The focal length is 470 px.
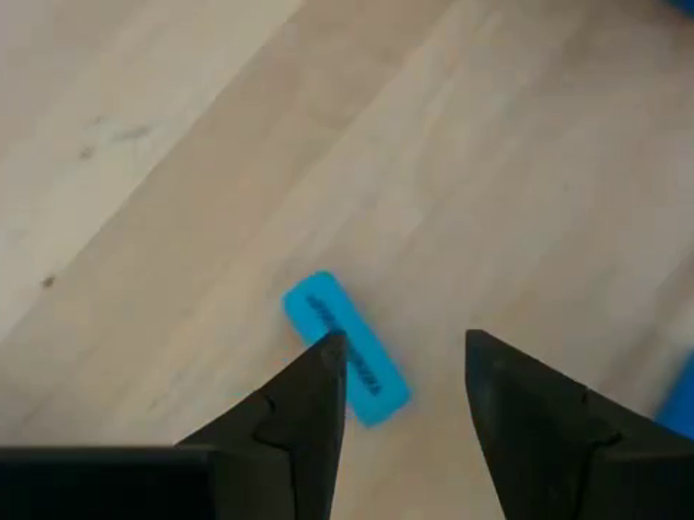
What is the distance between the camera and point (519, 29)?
0.191 meters

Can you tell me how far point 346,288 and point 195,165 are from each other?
0.074 metres

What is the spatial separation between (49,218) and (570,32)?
0.721 feet

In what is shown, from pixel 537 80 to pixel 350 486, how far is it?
0.176 metres

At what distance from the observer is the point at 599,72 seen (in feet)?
0.627

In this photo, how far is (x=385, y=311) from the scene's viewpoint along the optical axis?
178 mm

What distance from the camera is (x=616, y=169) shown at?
7.37 inches

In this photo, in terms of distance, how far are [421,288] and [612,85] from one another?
0.117m

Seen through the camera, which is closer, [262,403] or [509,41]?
[262,403]

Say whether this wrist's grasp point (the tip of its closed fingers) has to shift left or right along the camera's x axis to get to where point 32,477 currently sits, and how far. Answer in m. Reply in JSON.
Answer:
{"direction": "left", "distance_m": 0.037}

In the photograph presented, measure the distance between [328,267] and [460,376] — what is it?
6.5 cm

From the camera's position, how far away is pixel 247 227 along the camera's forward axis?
179 mm

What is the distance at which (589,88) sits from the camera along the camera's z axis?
0.190 m

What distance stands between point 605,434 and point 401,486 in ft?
0.422

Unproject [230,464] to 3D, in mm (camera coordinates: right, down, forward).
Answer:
(-10, 17, 39)

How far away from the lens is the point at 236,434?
61mm

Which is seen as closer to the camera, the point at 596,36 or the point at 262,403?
the point at 262,403

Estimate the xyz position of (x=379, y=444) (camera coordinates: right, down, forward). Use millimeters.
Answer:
(12, 69, 173)

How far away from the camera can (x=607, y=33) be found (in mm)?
193

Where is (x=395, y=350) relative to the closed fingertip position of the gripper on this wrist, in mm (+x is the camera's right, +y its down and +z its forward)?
(6, 14, 68)

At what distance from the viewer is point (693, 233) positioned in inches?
7.32

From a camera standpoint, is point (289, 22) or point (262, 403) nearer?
point (262, 403)

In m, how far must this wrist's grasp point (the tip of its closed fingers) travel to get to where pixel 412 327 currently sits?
0.070

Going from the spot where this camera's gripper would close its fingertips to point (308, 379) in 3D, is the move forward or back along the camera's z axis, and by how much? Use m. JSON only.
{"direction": "back", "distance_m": 0.031}

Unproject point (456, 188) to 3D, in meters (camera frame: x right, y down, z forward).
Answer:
(0.043, -0.028, 0.184)
